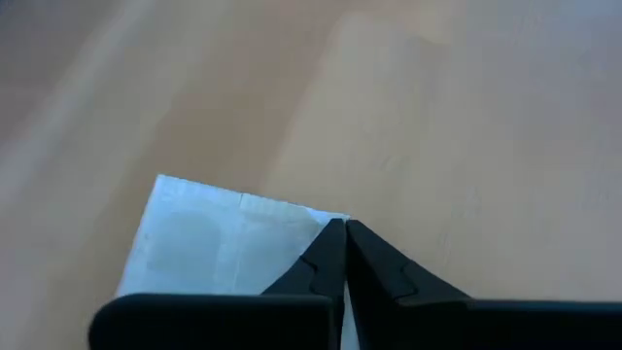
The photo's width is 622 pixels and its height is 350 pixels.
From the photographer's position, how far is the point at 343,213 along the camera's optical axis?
11.4 cm

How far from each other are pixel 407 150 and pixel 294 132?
0.145 feet

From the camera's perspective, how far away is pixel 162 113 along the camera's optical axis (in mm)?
123

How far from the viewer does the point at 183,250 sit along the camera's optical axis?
109 mm

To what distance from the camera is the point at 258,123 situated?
123mm

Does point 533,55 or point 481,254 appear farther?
point 533,55

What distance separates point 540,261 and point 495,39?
9.5 cm

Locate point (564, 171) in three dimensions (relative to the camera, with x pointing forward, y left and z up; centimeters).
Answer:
(12.1, -9.8, 0.3)

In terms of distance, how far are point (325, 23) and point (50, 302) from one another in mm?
147

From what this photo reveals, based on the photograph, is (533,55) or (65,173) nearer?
(65,173)

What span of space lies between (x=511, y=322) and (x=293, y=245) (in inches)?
3.19

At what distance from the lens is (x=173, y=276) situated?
106 mm

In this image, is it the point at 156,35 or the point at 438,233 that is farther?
the point at 156,35

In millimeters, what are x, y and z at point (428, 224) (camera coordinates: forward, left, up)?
(114, -42, -17)

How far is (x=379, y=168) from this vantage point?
4.71 inches

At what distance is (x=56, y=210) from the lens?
0.112 metres

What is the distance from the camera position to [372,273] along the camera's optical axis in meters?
0.070

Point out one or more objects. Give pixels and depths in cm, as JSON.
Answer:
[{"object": "white sachet", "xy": [224, 242], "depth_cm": 11.0}]
